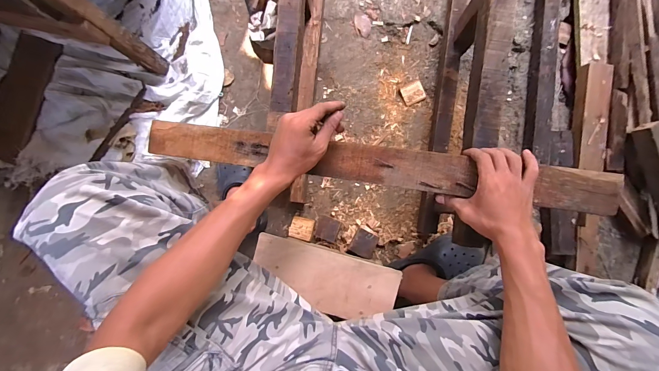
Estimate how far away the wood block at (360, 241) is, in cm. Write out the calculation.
Edges: (364, 228), (354, 255)
True size ≈ 7.7 cm
Size in the image = √((364 - 354)² + (255 - 228)²) = 29 px
Focal length ≈ 310 px
Distance = focal length × true size / size in the image = 310 × 7.7 / 29 = 82.3 cm
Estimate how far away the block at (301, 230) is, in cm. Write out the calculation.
Edges: (288, 227), (313, 234)
True size ≈ 6.9 cm
Size in the image = √((313 - 288)² + (234 - 227)²) = 26 px
Distance = focal length × true size / size in the image = 310 × 6.9 / 26 = 82.3 cm
